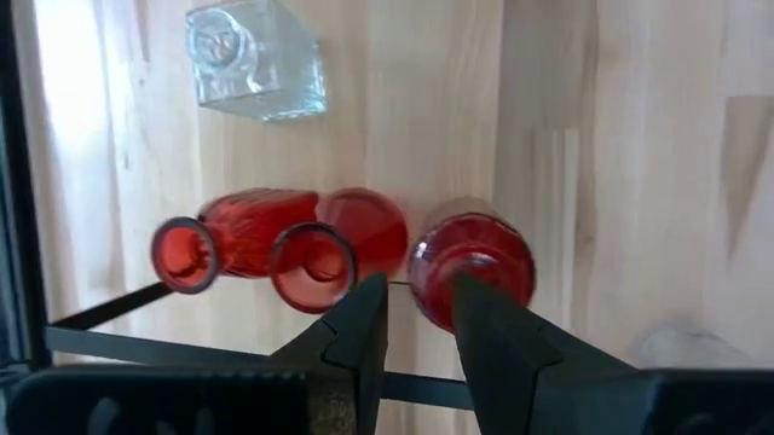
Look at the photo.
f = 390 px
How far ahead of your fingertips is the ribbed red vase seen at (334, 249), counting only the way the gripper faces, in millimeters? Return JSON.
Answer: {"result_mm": 70}
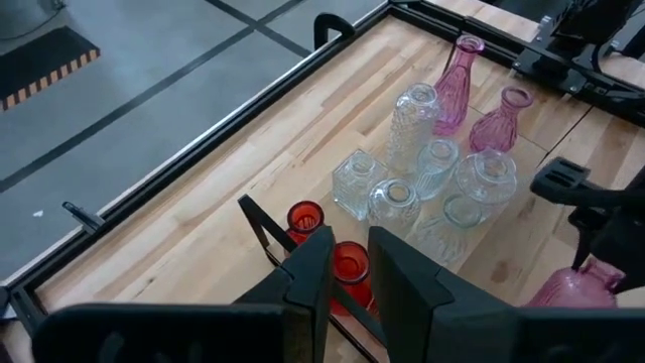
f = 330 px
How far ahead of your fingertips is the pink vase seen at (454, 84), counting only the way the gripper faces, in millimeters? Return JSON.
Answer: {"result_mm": 372}
